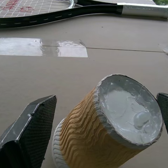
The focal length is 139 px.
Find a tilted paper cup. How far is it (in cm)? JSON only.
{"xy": [112, 129], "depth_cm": 7.2}
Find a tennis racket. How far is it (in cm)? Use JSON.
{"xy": [88, 10], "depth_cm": 34.9}
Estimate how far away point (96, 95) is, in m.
0.079
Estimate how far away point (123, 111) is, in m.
0.084
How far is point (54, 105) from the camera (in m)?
0.096
